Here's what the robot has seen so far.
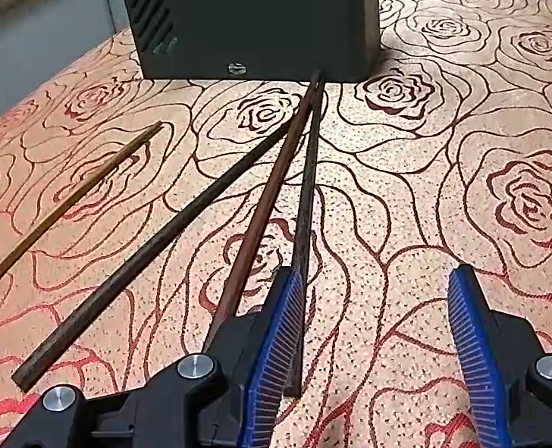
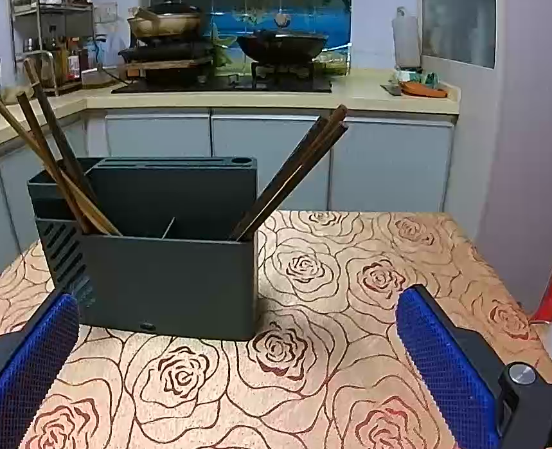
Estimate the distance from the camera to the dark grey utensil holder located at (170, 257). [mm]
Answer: About 333 mm
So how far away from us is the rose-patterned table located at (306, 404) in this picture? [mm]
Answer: About 309 mm
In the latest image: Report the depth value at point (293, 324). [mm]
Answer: About 403 mm
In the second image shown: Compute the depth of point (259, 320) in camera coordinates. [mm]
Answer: About 407 mm
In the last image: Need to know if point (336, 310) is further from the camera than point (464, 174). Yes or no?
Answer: No
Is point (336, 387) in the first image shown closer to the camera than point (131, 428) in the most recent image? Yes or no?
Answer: Yes
